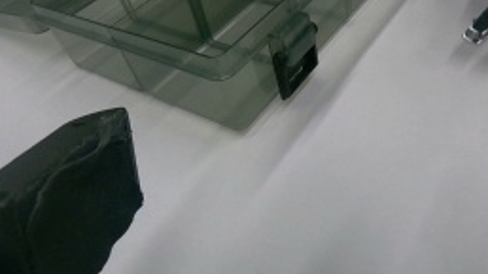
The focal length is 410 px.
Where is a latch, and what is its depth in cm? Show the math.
Location: (294, 50)
Endpoints: (293, 19), (293, 93)
Apparent size = 93 - 19 = 74 px
Real size ≈ 3.2 cm
Depth = focal length · real size / apparent size = 410 · 3.2 / 74 = 17.7 cm
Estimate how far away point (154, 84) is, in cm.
19.3
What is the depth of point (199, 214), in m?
0.155
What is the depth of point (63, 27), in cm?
19.5
